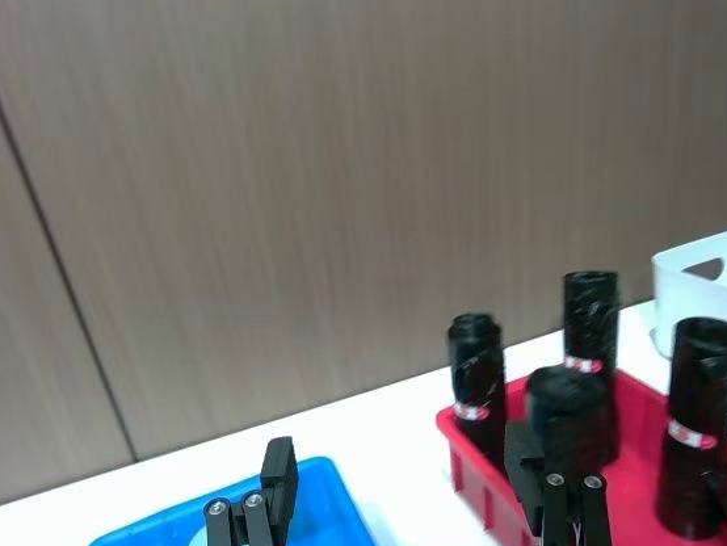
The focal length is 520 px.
(1) Compute the depth of point (336, 376) in camera coordinates.
Solution: 59.0 cm
(2) Check which of point (503, 313) and point (117, 167) is farther from the camera.
Solution: point (503, 313)
(3) Measure the straight-line distance from point (100, 449) to point (613, 37).
Solution: 70.3 cm
(4) Q: distance between point (503, 313) and point (316, 20)?
Solution: 39.3 cm
(5) Straight-line distance, point (117, 167) to point (336, 376)?
Solution: 31.0 cm
